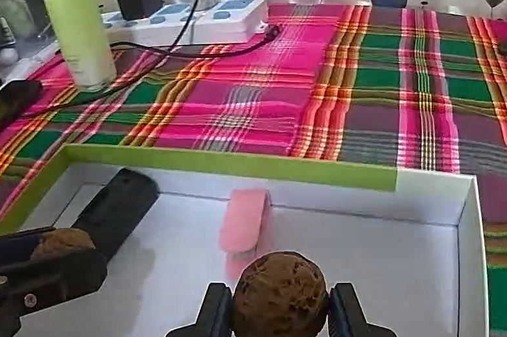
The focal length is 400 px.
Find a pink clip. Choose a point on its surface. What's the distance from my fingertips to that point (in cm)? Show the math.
Where the fingertips would meet: pixel (279, 305), depth ~ 12.9 cm
Pink clip: pixel (244, 226), depth ~ 18.0 cm
Ahead = object depth - fingertip depth = 18.0 - 12.9 = 5.1 cm
Right of the fingertips ~ -1.5 cm
Down from the fingertips ~ -2.2 cm
Total distance = sqrt(ahead**2 + right**2 + down**2) = sqrt(5.1**2 + (-1.5)**2 + (-2.2)**2) = 5.8 cm
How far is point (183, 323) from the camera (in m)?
0.174
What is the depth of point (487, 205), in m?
0.200
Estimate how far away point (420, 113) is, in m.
0.264
